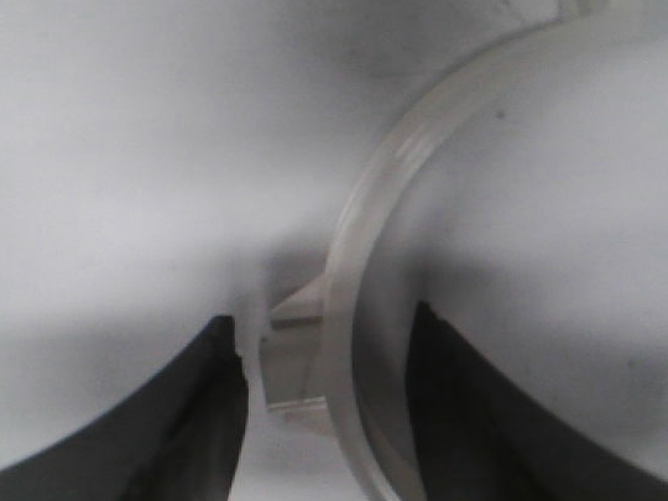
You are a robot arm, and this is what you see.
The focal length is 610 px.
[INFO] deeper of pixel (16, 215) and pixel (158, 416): Pixel (16, 215)
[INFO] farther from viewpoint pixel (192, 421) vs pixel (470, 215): Pixel (470, 215)
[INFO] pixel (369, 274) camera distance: 5.1 inches
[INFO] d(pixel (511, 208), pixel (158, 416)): 3.2 inches
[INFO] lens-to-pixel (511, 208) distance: 5.0 inches
